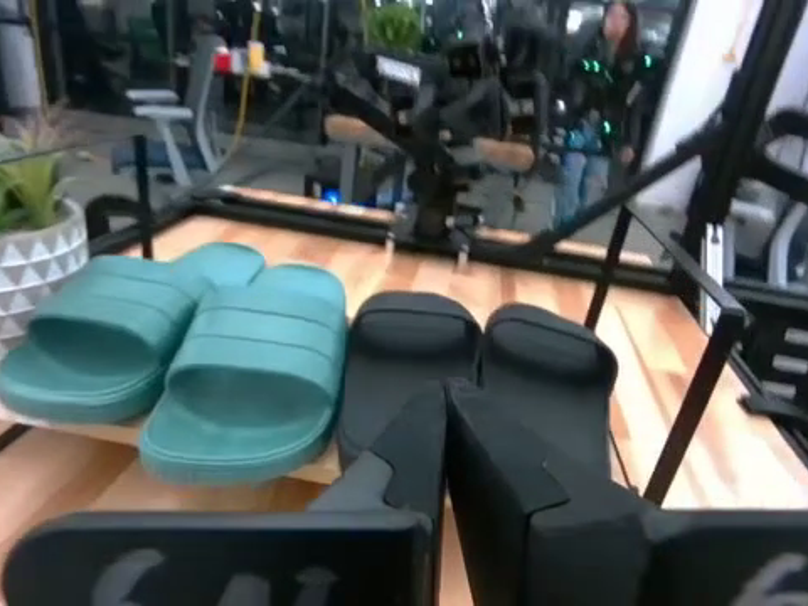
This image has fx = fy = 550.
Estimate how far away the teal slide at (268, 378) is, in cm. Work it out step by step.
Actual size: about 9.5 cm
Endpoints: (174, 362), (338, 391)
Size in the image = sqrt((338 - 174)^2 + (391 - 362)^2) = 167 px
Depth = focal length * actual size / size in the image = 550 * 9.5 / 167 = 31.3 cm
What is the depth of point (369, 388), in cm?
34.4
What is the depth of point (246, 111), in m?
4.094
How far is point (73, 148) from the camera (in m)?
0.392
